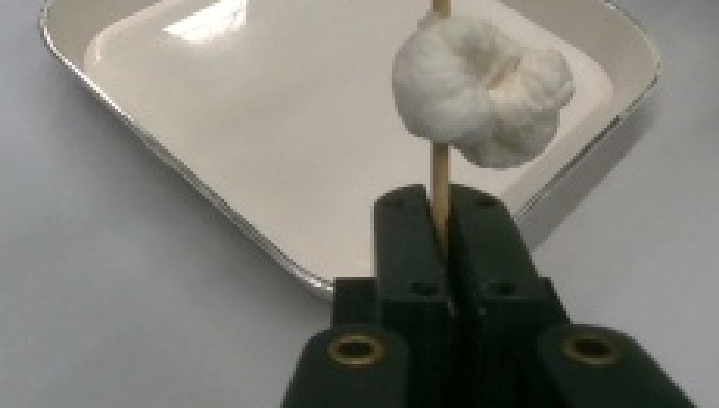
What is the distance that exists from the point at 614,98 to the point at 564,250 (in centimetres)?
6.6

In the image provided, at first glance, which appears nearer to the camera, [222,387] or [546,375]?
[546,375]

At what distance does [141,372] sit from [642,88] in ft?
0.536

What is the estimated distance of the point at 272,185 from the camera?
186 mm

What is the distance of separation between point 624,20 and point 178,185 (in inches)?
6.04

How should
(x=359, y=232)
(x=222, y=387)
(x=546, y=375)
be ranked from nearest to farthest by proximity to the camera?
(x=546, y=375), (x=222, y=387), (x=359, y=232)

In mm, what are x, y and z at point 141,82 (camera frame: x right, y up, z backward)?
(-66, 37, -204)

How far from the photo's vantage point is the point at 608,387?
63 mm

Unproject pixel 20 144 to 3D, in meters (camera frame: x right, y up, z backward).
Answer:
(-0.094, 0.016, -0.188)

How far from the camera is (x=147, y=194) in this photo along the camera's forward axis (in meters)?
0.182

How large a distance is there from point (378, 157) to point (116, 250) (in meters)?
0.076

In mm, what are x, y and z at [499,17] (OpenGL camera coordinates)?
(51, 67, -243)

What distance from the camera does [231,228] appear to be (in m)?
0.178

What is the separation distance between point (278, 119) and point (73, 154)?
58 mm

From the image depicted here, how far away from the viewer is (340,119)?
204mm

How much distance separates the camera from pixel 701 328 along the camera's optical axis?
173 mm

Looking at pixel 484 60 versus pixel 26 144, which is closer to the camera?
pixel 484 60

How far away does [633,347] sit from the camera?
2.72 inches

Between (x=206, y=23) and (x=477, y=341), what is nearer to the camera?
(x=477, y=341)

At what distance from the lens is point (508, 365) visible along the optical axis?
0.075m

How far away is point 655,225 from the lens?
0.635ft

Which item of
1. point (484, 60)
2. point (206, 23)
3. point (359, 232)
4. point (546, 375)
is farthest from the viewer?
point (206, 23)
